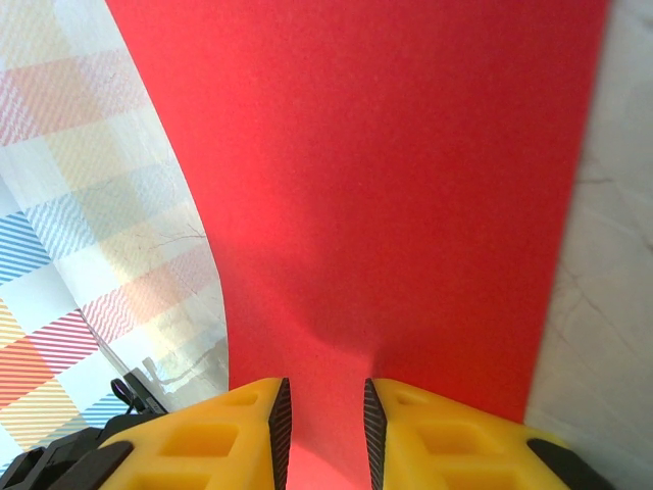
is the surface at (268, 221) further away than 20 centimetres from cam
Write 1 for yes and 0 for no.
0

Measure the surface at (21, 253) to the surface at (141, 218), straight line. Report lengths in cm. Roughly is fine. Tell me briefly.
~55 centimetres

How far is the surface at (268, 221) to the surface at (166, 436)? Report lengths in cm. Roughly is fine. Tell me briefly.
Looks like 5 centimetres.

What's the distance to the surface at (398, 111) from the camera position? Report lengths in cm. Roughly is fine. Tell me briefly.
6 centimetres, roughly.

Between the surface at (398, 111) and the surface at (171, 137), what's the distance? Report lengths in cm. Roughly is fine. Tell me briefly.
Roughly 8 centimetres.

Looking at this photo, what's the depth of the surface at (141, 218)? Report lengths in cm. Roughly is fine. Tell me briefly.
Close to 16 centimetres.

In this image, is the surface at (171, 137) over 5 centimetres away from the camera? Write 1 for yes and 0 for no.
1

